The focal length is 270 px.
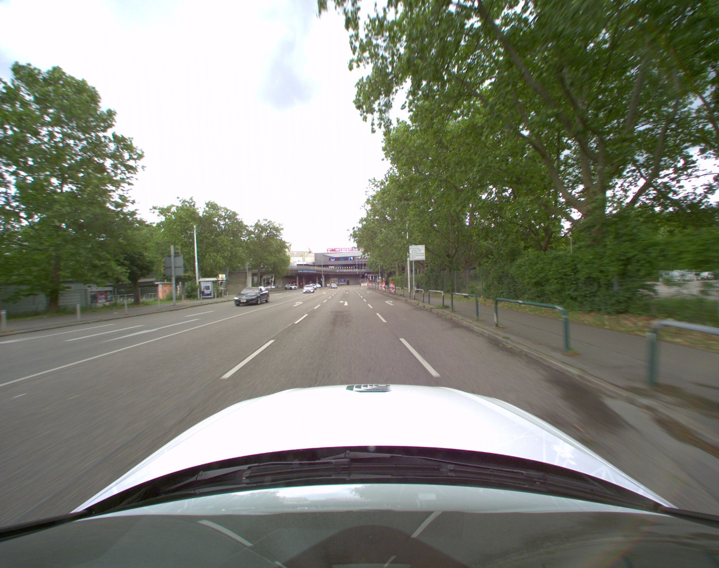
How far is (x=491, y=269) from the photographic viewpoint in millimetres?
16948

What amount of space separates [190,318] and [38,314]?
39.0ft

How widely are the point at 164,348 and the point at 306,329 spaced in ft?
12.2

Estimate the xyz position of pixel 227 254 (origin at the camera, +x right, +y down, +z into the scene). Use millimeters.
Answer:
(-23145, -4592, 45352)

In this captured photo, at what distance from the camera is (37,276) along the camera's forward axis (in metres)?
15.8

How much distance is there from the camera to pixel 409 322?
10.2 m

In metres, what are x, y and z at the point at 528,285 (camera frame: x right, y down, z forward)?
(7.52, 0.14, 12.32)

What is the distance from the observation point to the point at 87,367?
5.13 m

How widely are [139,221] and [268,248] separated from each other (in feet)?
138

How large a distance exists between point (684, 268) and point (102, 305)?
31.5 m

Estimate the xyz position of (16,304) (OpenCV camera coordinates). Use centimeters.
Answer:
(-2259, 139, 1746)

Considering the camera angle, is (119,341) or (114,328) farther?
(114,328)

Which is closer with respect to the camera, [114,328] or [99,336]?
[99,336]

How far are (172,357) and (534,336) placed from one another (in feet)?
27.1

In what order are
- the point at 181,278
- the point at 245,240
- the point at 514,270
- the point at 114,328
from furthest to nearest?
1. the point at 245,240
2. the point at 181,278
3. the point at 514,270
4. the point at 114,328

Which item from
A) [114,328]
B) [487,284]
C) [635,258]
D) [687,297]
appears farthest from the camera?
[487,284]

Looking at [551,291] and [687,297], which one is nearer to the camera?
[687,297]

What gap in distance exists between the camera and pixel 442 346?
638 cm

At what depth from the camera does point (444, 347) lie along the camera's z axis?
6.25m

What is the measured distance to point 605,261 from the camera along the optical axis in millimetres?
8103

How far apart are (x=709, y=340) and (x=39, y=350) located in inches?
592

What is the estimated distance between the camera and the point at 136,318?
15080 millimetres

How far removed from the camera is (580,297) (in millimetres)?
9336
